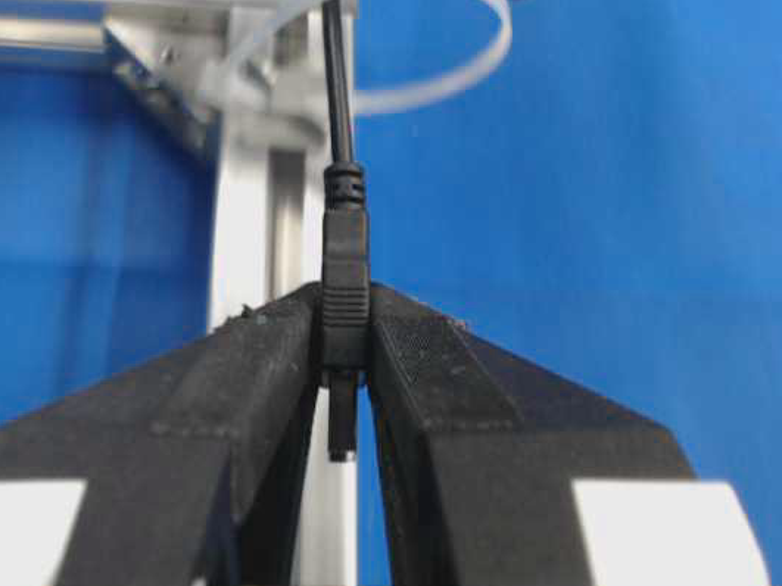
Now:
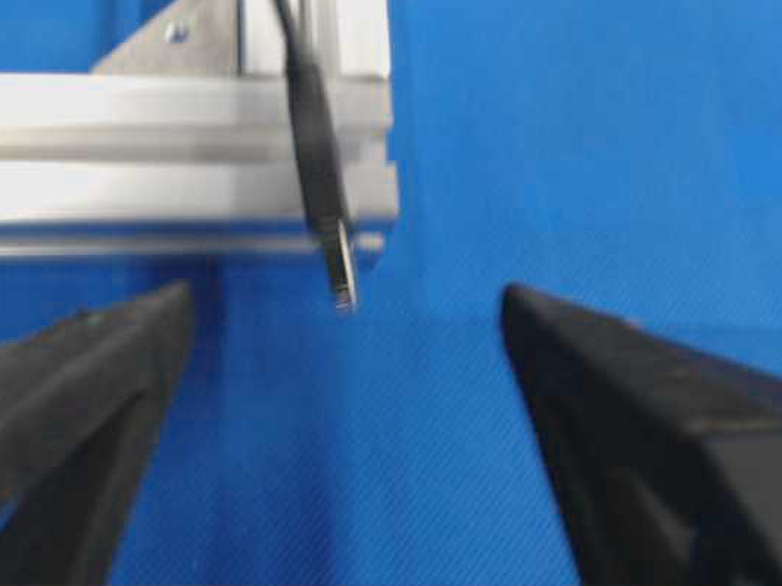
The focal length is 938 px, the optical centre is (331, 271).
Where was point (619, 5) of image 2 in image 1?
out of view
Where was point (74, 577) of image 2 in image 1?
on the gripper
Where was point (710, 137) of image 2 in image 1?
out of view
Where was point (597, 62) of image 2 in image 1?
out of view
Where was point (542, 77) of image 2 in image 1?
out of view
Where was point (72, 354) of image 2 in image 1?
on the gripper
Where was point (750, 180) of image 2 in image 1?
out of view
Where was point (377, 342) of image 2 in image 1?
out of view
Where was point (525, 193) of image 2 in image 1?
out of view
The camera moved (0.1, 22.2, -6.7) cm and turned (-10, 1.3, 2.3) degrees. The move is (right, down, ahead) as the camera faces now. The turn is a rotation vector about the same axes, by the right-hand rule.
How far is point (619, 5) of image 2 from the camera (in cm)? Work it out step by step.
Match in image 1: out of view, so can't triangulate
Depth by eye ~ 23.6 cm
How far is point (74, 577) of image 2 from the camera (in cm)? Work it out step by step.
Match in image 1: it moves with the camera, so can't triangulate
Depth by eye ~ 11.2 cm
